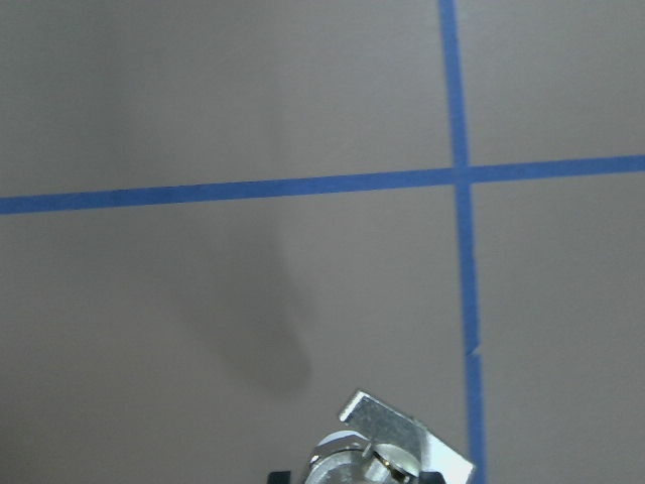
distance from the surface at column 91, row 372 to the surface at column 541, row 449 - 26.9 cm.
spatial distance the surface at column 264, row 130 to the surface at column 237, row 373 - 14.5 cm.
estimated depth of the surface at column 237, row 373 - 27.5 cm.
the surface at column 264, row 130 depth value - 28.0 cm.
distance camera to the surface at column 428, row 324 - 27.7 cm.
